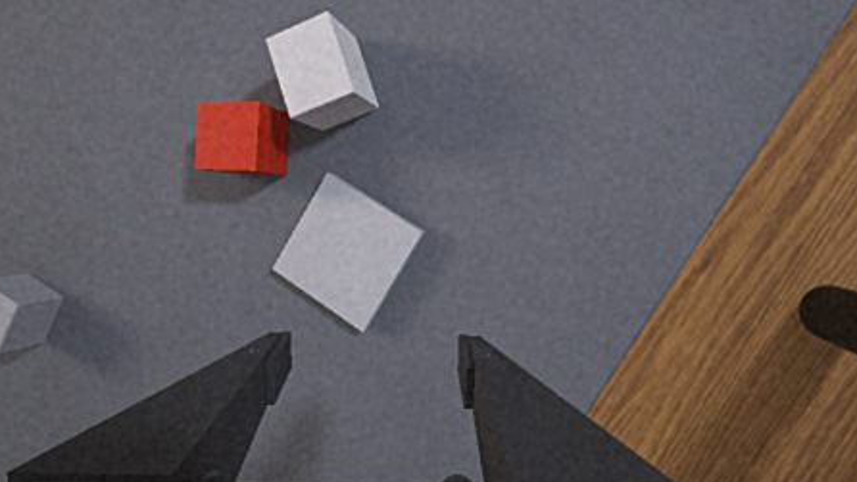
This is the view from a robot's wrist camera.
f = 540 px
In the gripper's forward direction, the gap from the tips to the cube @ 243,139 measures 111 millimeters.
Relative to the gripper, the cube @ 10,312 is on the left.
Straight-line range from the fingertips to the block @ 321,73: 134 millimeters.
